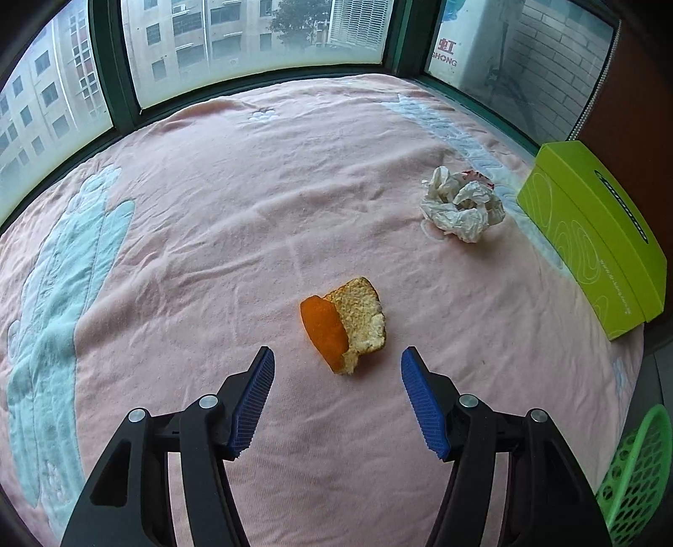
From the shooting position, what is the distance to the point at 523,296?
17.3 cm

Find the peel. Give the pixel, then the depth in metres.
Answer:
(343, 322), 0.136 metres

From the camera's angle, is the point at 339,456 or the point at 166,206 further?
the point at 166,206

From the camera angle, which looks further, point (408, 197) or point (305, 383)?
point (408, 197)

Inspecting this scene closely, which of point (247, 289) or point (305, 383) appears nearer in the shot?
point (305, 383)

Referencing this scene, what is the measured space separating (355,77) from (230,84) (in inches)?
9.86

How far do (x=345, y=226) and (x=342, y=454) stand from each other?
15.2 cm

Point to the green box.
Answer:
(589,236)

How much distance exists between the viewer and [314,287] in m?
0.163

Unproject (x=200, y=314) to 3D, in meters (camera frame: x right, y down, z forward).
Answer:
(-0.086, 0.018, 0.147)

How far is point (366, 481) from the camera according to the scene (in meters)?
0.109

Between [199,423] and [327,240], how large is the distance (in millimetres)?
146

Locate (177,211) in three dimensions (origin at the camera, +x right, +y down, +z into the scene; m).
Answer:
(-0.139, -0.066, 0.189)

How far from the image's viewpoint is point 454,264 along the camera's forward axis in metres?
0.182

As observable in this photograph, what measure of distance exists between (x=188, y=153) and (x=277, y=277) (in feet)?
0.686

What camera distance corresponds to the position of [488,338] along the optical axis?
0.153 m

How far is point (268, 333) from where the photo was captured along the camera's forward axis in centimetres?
14.6

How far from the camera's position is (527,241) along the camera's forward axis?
20.6cm

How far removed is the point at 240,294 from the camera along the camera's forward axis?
15.7 centimetres
